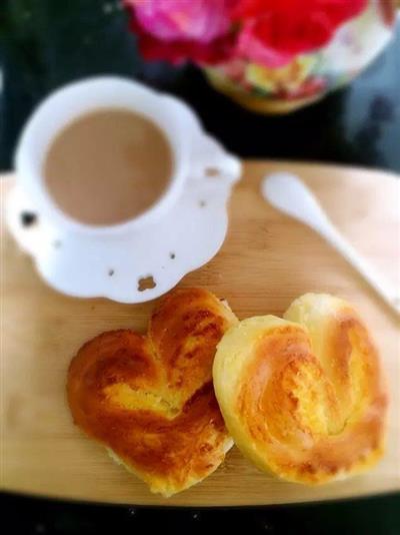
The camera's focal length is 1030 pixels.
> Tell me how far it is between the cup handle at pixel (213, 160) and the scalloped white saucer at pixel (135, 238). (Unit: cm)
They're about 10.8 centimetres apart.
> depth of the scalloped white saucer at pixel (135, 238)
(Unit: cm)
Maybe 53.3 centimetres.
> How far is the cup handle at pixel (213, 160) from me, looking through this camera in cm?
Estimated at 62.0 centimetres.
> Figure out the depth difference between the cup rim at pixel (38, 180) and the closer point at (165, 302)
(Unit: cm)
15.2 centimetres, approximately.
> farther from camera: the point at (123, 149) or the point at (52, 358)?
The point at (123, 149) is more distant.
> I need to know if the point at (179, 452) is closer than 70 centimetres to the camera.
yes
